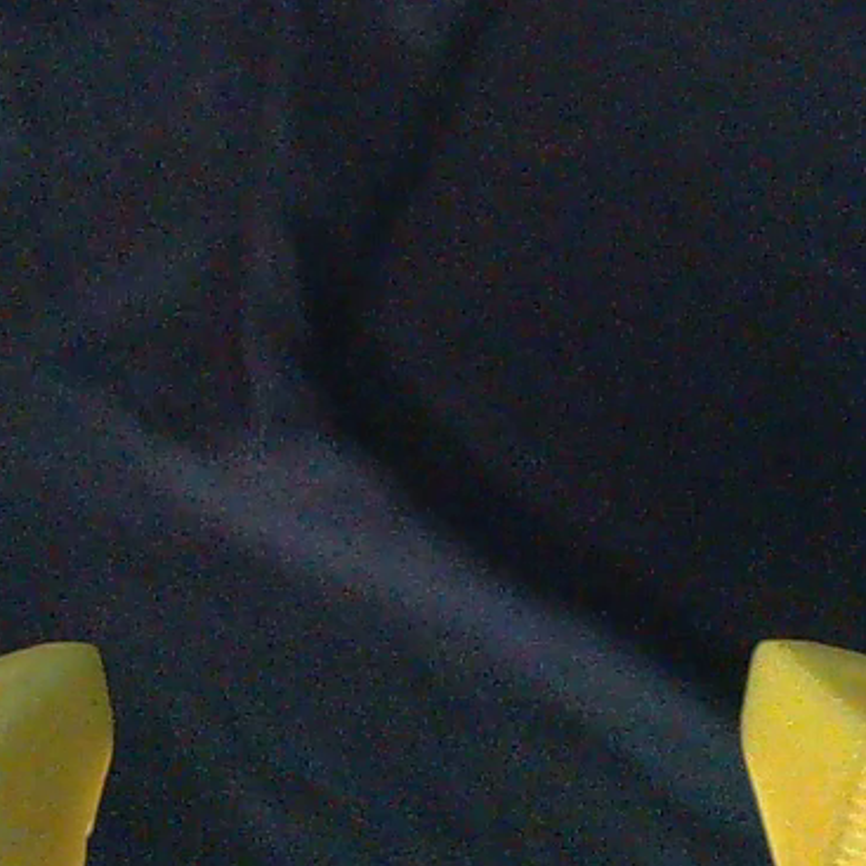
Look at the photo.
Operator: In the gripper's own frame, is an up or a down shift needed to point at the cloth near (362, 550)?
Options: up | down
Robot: down
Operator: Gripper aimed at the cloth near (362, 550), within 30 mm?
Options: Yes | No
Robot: No
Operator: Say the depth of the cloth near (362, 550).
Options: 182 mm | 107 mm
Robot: 182 mm
